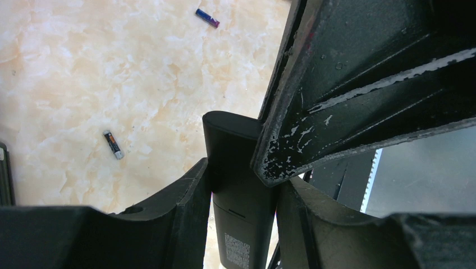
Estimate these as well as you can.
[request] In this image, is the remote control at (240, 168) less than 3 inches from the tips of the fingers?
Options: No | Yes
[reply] Yes
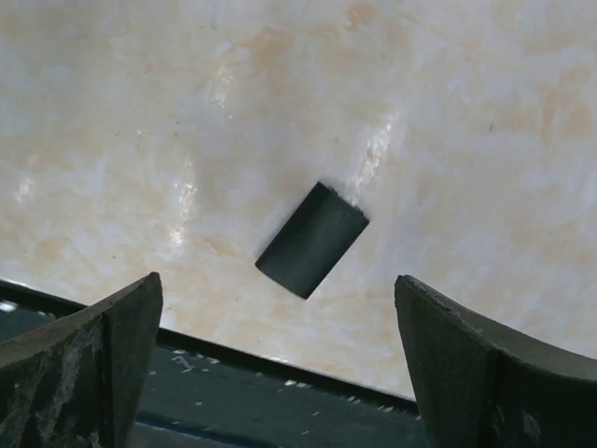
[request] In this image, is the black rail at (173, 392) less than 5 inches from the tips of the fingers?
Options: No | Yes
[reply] No
